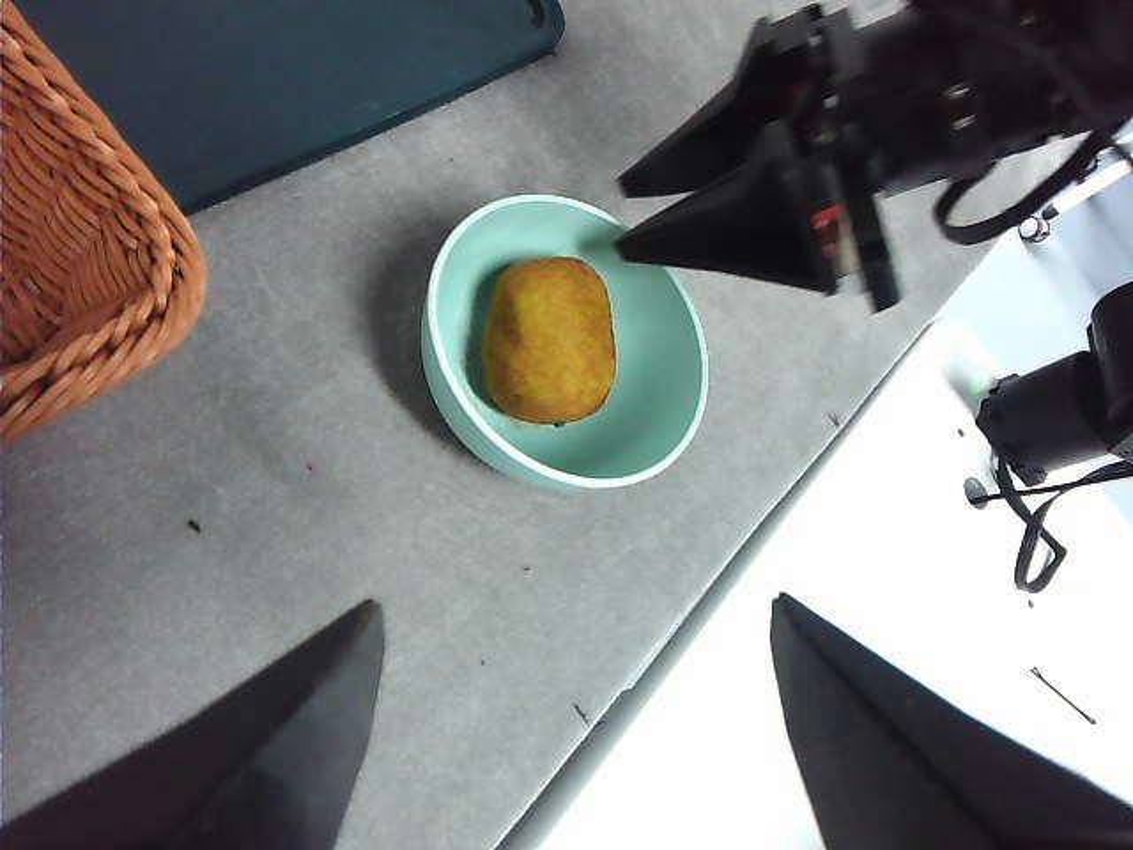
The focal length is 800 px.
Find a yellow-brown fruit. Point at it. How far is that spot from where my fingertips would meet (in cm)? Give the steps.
Where the fingertips would meet: pixel (586, 619), depth ≈ 12.3 cm
Yellow-brown fruit: pixel (551, 339), depth ≈ 31.6 cm
Forward = object depth - fingertip depth = 31.6 - 12.3 = 19.3 cm
Right of the fingertips ≈ -1.2 cm
Down from the fingertips ≈ -6.4 cm
Distance = √(forward² + right² + down²) = √(19.3² + (-1.2)² + (-6.4)²) = 20.4 cm
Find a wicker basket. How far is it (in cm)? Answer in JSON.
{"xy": [71, 232], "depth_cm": 25.0}
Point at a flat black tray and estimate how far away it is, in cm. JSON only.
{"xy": [268, 73], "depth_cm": 33.8}
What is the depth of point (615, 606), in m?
0.34
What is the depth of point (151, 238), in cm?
23.6
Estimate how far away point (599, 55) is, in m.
0.44
